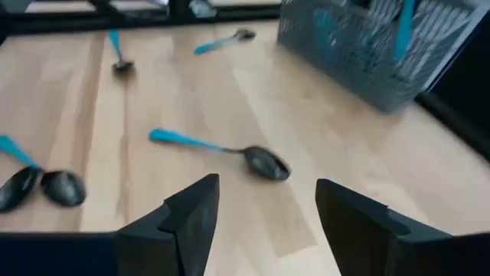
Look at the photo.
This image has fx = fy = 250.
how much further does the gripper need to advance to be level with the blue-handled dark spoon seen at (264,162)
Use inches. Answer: 7
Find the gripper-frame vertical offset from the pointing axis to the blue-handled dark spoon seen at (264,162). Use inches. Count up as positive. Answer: -3
